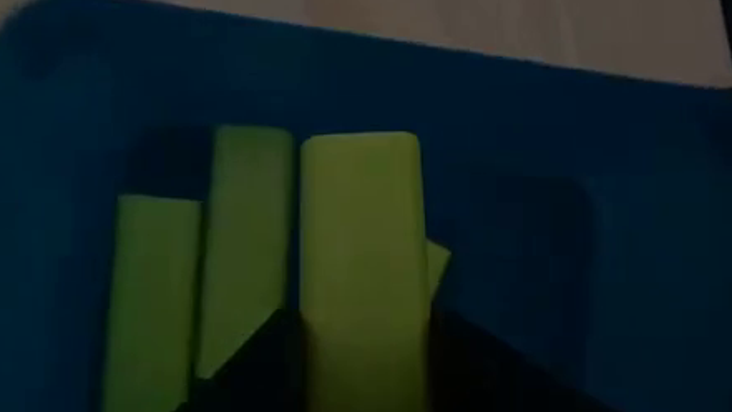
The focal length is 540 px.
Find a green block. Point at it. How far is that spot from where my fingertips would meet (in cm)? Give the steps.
Where the fingertips would meet: at (364, 335), depth: about 11.0 cm
Green block: at (359, 269), depth: about 9.7 cm
Ahead = object depth - fingertip depth = 9.7 - 11.0 = -1.3 cm
Right of the fingertips: about -0.2 cm
Down from the fingertips: about -1.4 cm
Straight-line distance = sqrt(ahead^2 + right^2 + down^2) = sqrt((-1.3)^2 + (-0.2)^2 + (-1.4)^2) = 1.9 cm
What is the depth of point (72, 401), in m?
0.165
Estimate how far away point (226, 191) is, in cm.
16.3
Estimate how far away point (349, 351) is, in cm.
9.2
